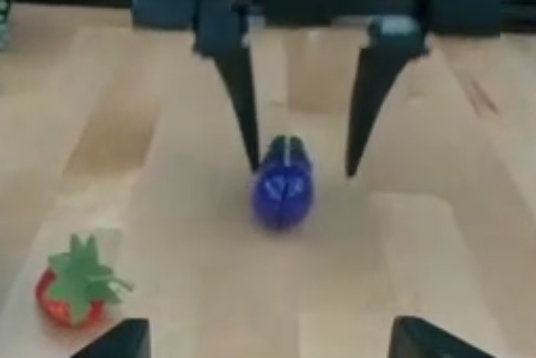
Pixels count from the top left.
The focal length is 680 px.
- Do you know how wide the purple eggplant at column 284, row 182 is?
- roughly 3.0 centimeters
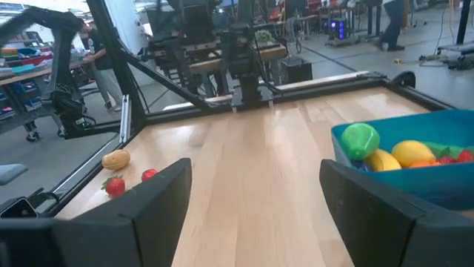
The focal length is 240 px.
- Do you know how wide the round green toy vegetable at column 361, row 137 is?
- roughly 4.9 centimeters
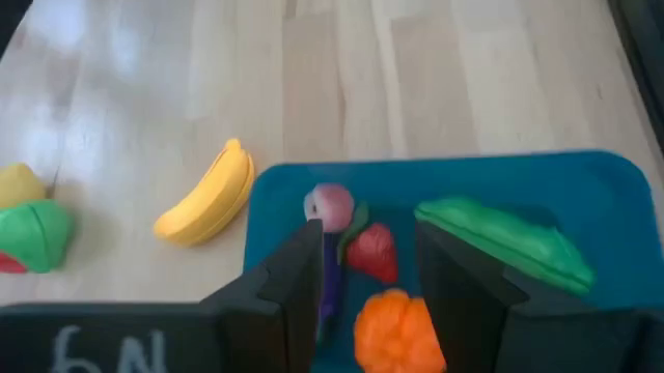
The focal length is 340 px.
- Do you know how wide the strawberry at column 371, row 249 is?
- roughly 2.9 centimeters
